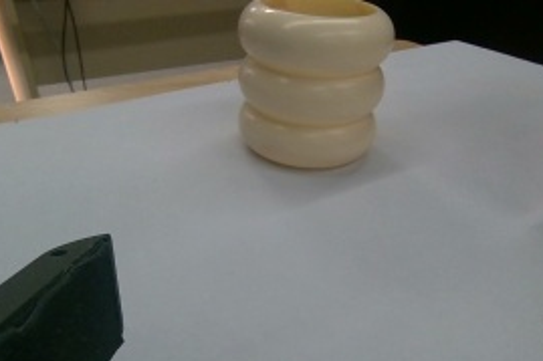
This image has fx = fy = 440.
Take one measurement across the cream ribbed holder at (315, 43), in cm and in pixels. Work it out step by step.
Actual size ~ 9.4 cm
Edge pixels: (241, 83), (382, 83)
Size in pixels = 382 - 241 = 141 px
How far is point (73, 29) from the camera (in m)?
1.299
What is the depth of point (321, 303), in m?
0.213
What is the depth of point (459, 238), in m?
0.261
